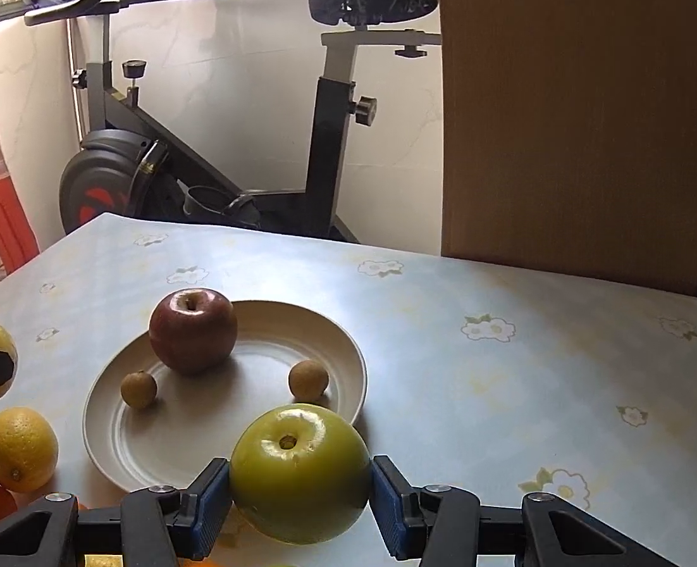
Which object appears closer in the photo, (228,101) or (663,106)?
(663,106)

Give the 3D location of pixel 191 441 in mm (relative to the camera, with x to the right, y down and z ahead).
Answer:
(-103, 103, 287)

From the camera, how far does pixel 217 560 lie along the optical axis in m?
0.217

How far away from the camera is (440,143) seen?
1.075m

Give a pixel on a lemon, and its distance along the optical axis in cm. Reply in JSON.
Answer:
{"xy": [20, 450], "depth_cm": 22.9}

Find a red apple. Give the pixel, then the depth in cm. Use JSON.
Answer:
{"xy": [194, 330], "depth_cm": 31.8}

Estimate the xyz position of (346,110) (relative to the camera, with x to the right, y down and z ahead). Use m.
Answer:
(0.002, -0.315, 0.815)

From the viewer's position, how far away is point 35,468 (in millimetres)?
233

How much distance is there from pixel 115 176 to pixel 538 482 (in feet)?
3.666

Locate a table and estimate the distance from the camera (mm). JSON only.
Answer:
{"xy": [544, 371], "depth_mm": 334}

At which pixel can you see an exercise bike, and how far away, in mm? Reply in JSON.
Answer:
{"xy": [187, 164], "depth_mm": 983}

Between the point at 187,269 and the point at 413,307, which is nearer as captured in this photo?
the point at 413,307

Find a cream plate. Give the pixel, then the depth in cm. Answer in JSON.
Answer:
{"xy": [322, 352], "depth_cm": 34.7}

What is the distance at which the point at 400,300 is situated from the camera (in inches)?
16.74

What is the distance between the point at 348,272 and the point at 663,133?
1.177 ft

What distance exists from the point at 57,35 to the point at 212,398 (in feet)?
4.680

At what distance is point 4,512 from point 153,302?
267 mm

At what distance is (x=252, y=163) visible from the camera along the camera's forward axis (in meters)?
1.263

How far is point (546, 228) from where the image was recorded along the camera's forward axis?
47.4cm

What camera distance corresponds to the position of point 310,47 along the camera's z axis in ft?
3.436

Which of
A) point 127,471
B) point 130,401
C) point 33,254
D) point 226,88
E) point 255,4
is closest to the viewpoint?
point 127,471

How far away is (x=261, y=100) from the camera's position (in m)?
1.161
